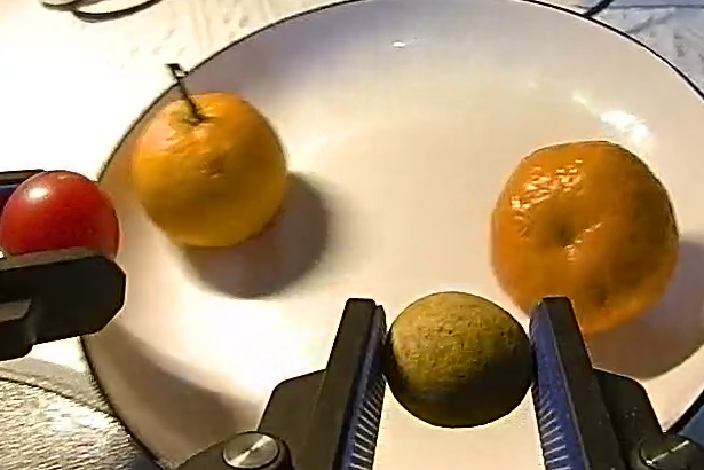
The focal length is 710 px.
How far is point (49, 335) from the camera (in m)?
0.116
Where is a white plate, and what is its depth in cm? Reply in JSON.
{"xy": [466, 72], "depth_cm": 23.3}
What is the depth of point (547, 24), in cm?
22.7
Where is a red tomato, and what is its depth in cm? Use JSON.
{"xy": [60, 212], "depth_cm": 12.7}
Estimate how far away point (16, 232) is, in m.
0.127
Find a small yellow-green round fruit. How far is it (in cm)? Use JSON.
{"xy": [460, 359], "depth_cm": 10.9}
